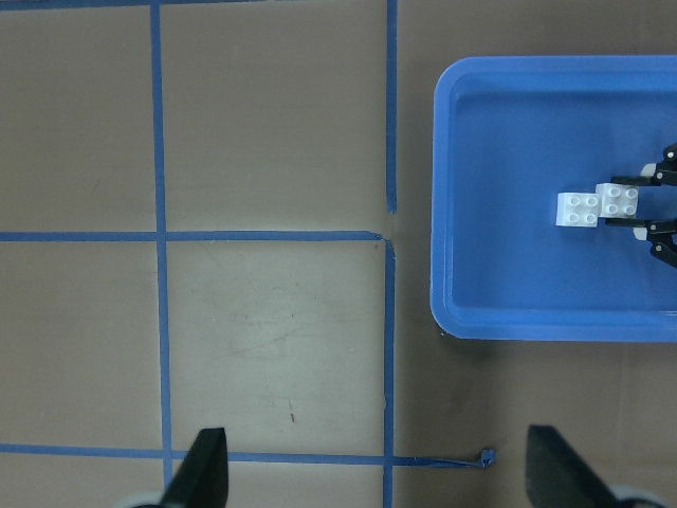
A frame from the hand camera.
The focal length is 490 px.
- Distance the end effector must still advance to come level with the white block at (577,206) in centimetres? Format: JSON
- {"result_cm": 32.2}
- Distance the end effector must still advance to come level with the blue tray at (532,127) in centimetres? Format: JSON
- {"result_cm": 34.7}
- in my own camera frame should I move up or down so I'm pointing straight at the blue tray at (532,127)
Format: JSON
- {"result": "up"}
